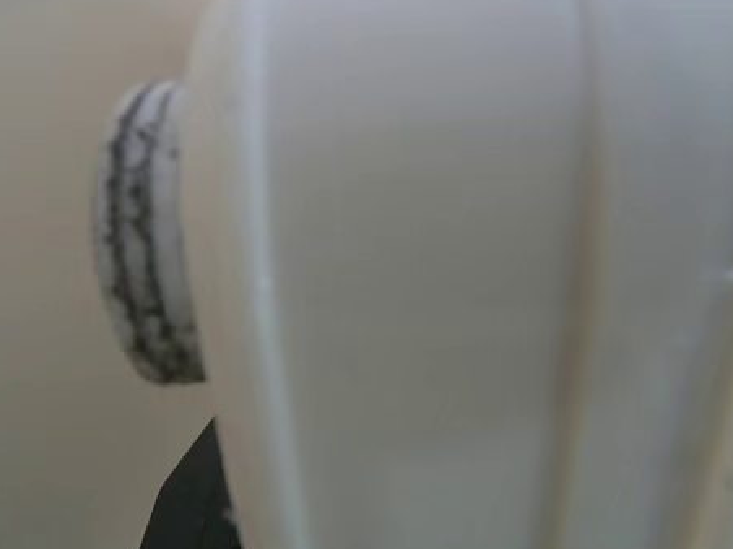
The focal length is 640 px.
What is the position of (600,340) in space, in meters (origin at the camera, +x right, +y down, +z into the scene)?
(0.021, 0.006, 0.058)

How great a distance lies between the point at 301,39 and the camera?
0.058m

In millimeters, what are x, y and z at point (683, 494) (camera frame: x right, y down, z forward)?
(30, 21, 59)

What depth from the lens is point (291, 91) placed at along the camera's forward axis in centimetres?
5.8

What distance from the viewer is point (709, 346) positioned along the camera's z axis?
0.058m

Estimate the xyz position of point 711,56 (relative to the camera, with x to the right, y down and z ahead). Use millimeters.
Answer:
(29, -18, 55)

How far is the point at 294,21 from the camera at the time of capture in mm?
59

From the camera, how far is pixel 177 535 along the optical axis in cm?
6.4

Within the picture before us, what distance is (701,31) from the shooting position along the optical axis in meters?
0.055

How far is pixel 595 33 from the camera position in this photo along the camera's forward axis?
5.7cm

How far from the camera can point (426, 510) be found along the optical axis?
5.7 centimetres

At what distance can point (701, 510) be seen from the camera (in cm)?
6.0
